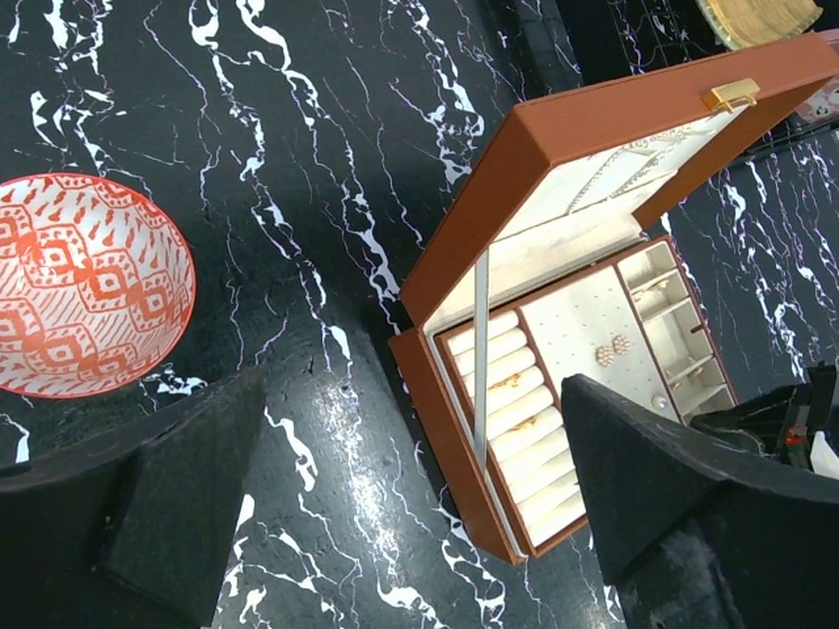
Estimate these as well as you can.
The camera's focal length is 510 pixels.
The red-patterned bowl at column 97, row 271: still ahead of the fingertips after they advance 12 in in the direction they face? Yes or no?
no
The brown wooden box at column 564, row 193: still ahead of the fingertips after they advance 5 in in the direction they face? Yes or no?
yes
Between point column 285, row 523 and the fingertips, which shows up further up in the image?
In the image, the fingertips appear further up.
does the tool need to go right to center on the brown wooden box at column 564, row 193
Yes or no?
yes
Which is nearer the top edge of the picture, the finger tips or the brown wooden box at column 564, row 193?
The brown wooden box at column 564, row 193 is closer to the top edge than the finger tips.
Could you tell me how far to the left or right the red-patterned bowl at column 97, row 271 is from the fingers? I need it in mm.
The lateral shift required before the jaws line up with the red-patterned bowl at column 97, row 271 is 194 mm to the left.
